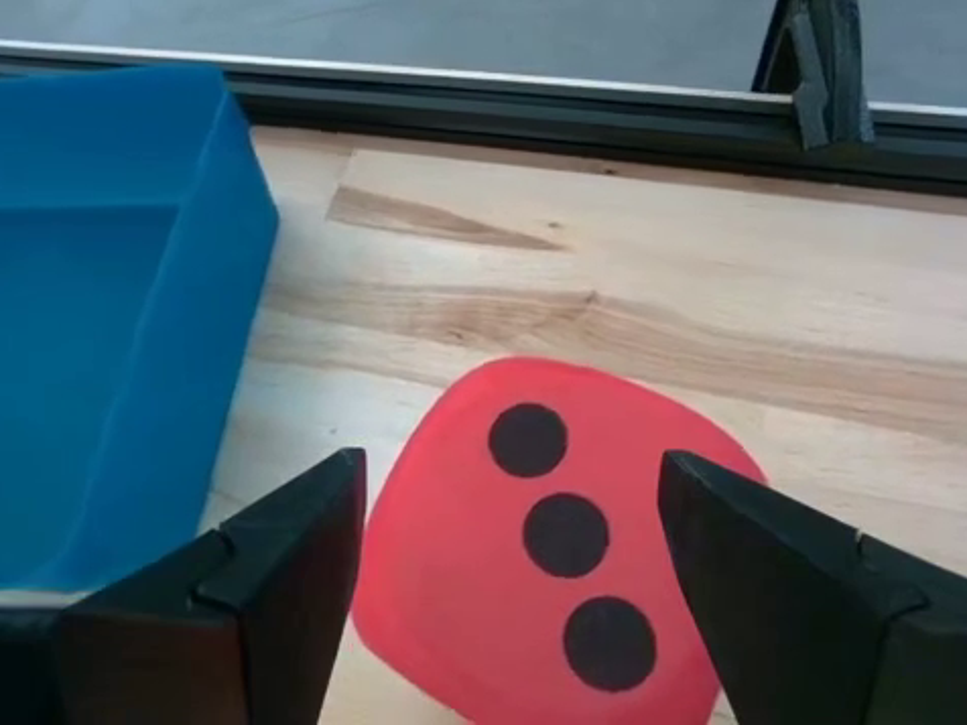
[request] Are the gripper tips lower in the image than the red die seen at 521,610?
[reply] No.
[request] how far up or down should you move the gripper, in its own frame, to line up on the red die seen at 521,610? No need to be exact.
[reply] Down by 0.04 m.
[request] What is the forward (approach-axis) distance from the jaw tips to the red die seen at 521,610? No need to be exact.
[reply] Approx. 0.01 m.
